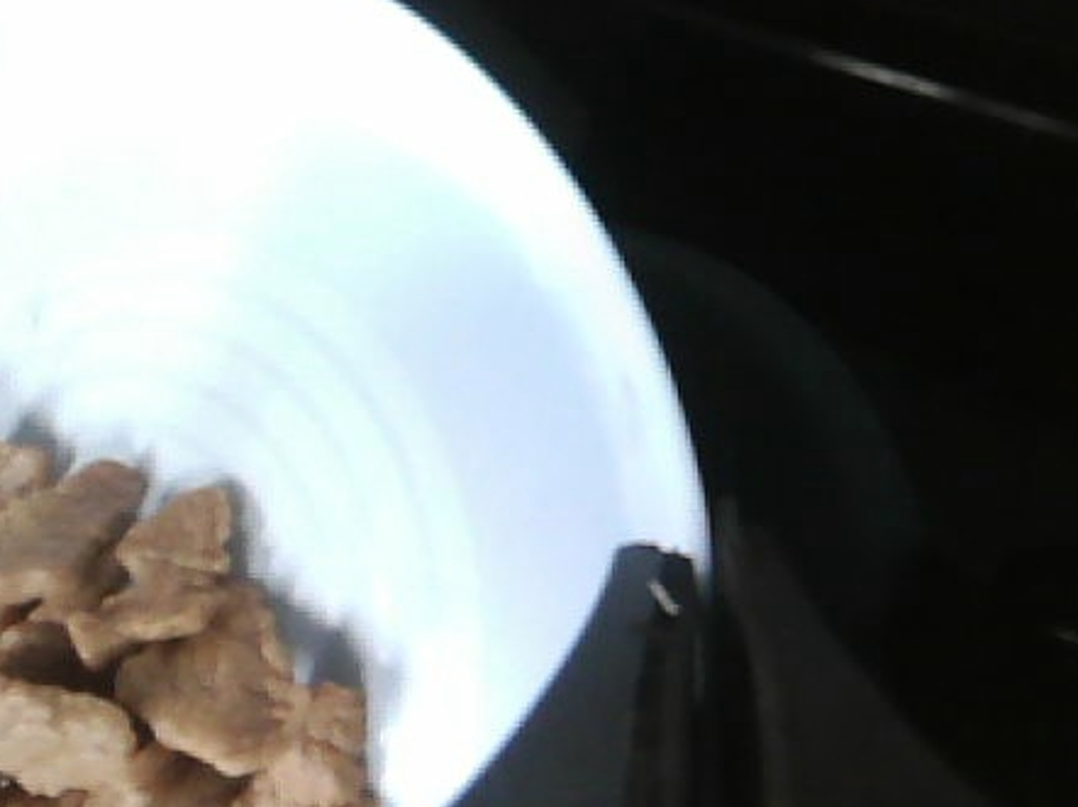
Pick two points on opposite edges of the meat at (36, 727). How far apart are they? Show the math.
True size ≈ 1.2 cm
Edges: (19, 782), (49, 687)
Apparent size = √((49 − 19)² + (782 − 687)²) = 100 px
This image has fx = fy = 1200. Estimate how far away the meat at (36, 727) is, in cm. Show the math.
Distance from the camera = focal length × true size / apparent size = 1200 × 1.2 / 100 = 14.4 cm
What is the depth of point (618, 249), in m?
0.20
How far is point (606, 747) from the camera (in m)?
0.08
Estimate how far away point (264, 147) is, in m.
0.15
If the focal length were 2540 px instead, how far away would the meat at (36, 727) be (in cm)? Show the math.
Distance from the camera = focal length × true size / apparent size = 2540 × 1.2 / 100 = 30.5 cm
